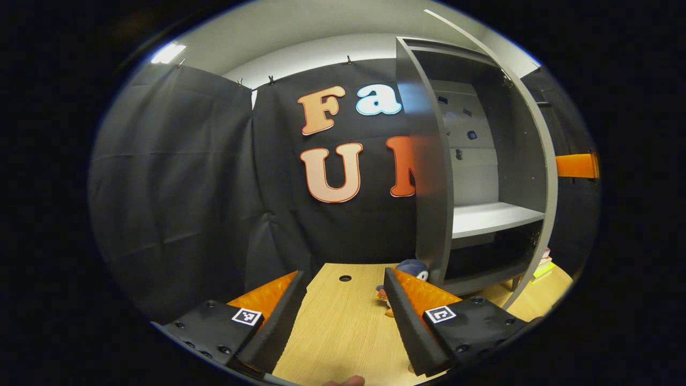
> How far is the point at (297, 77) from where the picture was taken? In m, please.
0.838 meters.
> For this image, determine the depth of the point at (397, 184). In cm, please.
77.9 centimeters.
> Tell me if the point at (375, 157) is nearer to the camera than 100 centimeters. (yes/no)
Yes.
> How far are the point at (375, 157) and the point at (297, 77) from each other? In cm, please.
80.1 centimeters.
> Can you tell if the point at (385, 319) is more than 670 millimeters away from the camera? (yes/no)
No.
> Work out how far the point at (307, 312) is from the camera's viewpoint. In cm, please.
47.6 centimeters.
